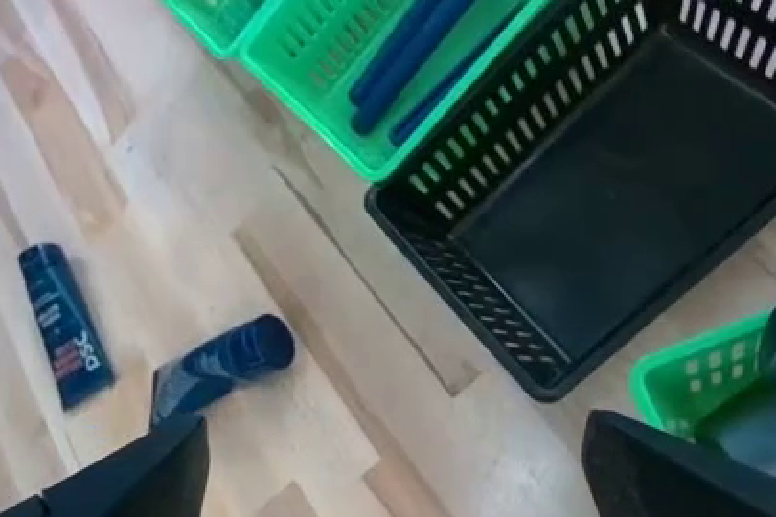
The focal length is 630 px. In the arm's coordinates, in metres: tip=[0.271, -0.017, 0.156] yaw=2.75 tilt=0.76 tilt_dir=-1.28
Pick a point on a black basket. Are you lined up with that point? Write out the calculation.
Black basket: at (663, 113)
Spot straight below the gripper: (586, 461)
Offset right in the picture ~ 0.041 m
Offset up in the picture ~ 0.140 m
Picture right, in the arm's axes = (cos(yaw), sin(yaw)) = (cos(2.75), sin(2.75)) = (-0.924, 0.382)
Picture up, in the arm's axes = (-sin(yaw), cos(yaw)) = (-0.382, -0.924)
Move = offset right * picture right + offset up * picture up = 0.041 * (-0.924, 0.382) + 0.140 * (-0.382, -0.924) = (-0.091, -0.114) m
New position = tip + move = (0.271, -0.017) + (-0.091, -0.114) = (0.180, -0.131) m
Length of the move = sqrt((-0.091)**2 + (-0.114)**2) = 0.146 m
Lined up (within 0.02 m)? 0.146 >= 0.02, so no
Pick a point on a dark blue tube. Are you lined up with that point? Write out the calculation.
Dark blue tube: at (250, 353)
Spot straight below the gripper: (586, 461)
Offset right in the picture ~ -0.142 m
Offset up in the picture ~ 0.051 m
Picture right, in the arm's axes = (cos(yaw), sin(yaw)) = (cos(2.75), sin(2.75)) = (-0.924, 0.382)
Picture up, in the arm's axes = (-sin(yaw), cos(yaw)) = (-0.382, -0.924)
Move = offset right * picture right + offset up * picture up = -0.142 * (-0.924, 0.382) + 0.051 * (-0.382, -0.924) = (0.112, -0.101) m
New position = tip + move = (0.271, -0.017) + (0.112, -0.101) = (0.383, -0.118) m
Length of the move = sqrt(0.112**2 + (-0.101)**2) = 0.151 m
Lined up (within 0.02 m)? 0.151 >= 0.02, so no
